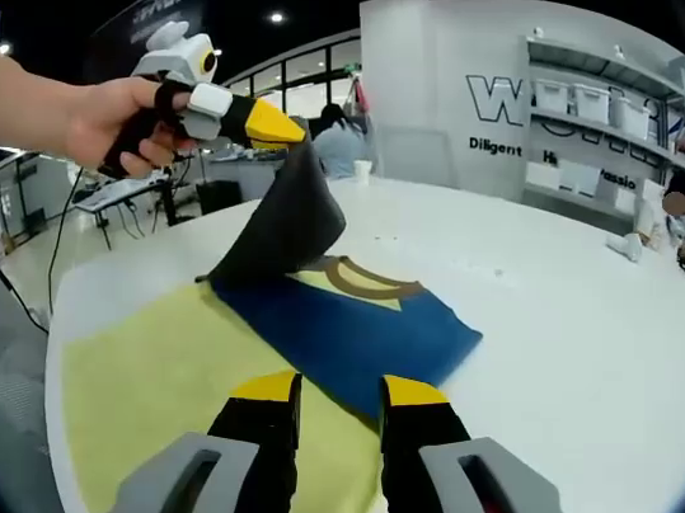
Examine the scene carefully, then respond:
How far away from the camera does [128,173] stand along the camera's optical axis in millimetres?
173

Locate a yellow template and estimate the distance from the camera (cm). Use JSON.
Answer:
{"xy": [154, 367], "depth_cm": 20.8}

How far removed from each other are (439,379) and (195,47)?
367 mm

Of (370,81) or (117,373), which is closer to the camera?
(117,373)

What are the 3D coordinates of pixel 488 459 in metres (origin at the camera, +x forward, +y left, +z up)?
(0.046, -0.038, -0.051)

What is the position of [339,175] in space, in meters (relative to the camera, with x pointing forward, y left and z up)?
(2.093, 0.018, 0.647)

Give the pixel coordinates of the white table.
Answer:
(573, 354)

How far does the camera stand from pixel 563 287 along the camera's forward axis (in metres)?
0.320

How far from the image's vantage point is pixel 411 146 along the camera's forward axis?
47.12 inches

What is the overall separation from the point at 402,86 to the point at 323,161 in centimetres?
112.6

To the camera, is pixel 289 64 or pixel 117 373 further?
pixel 289 64

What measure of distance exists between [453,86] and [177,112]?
267.0cm

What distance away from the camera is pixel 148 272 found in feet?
1.269

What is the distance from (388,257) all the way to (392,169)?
878mm

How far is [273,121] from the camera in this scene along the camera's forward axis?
18.1 centimetres

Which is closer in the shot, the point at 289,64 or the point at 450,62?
the point at 450,62

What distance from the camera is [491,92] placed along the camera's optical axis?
6.072ft

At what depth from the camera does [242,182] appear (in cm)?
244.9

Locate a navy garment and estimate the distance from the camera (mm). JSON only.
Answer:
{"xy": [357, 323], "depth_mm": 281}

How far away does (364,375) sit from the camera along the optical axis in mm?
215
